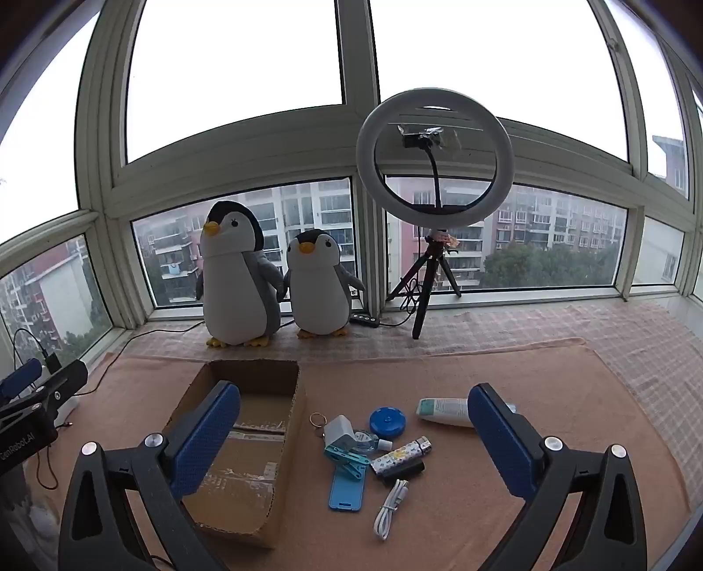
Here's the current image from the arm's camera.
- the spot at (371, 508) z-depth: 24.7 cm
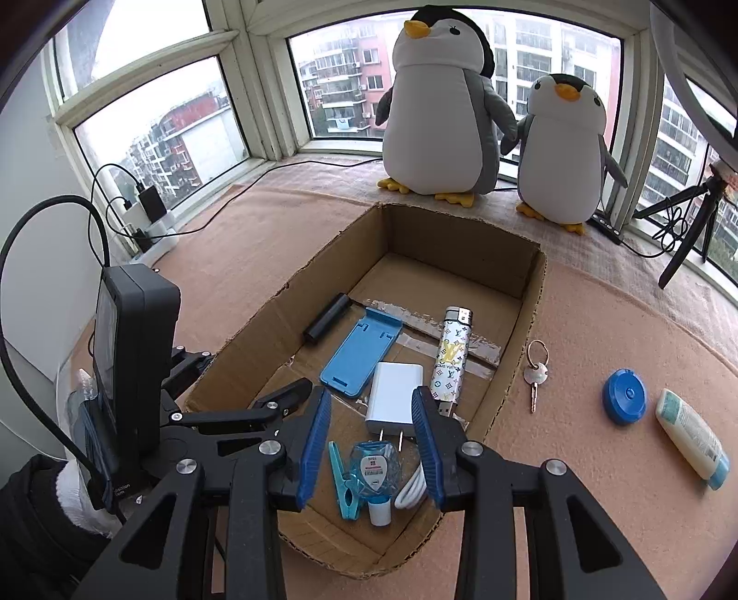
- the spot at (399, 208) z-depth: 26.7 cm
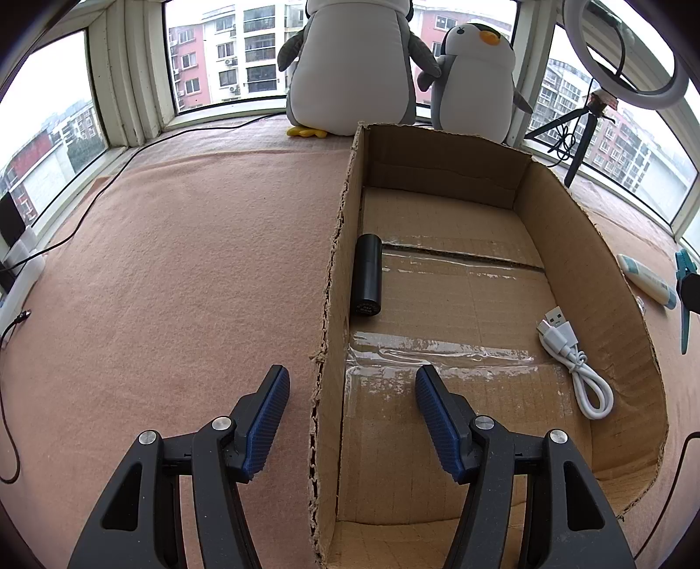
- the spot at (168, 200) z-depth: 23.8 cm
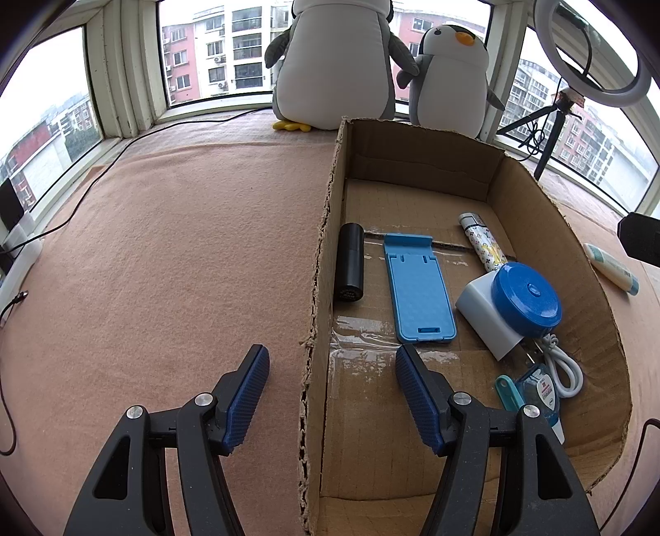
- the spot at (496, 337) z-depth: 12.4 cm
